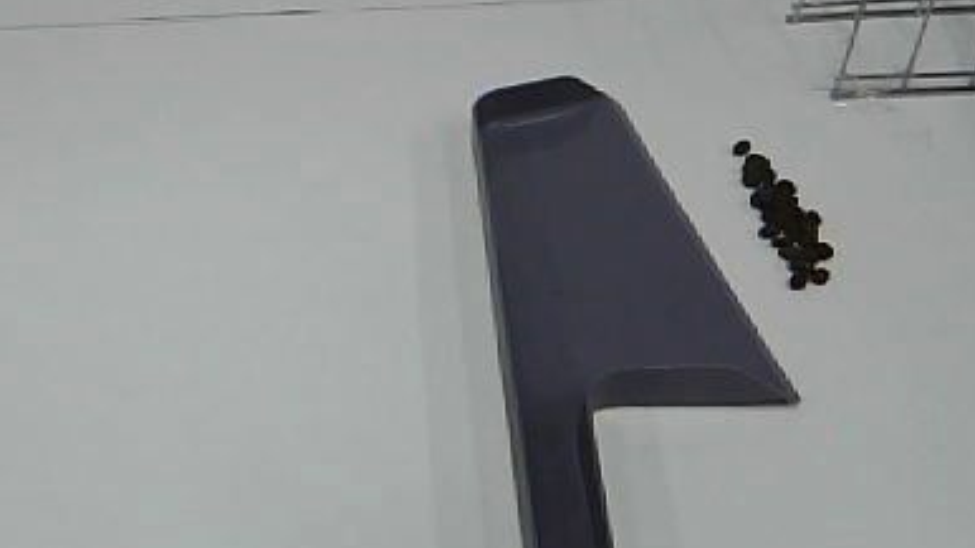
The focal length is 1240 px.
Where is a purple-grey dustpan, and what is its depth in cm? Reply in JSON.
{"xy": [604, 246], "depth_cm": 56.6}
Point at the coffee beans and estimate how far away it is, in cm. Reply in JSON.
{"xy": [784, 226], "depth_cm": 57.4}
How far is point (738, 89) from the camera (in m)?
0.66
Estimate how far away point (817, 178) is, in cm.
60.5
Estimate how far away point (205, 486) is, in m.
0.47
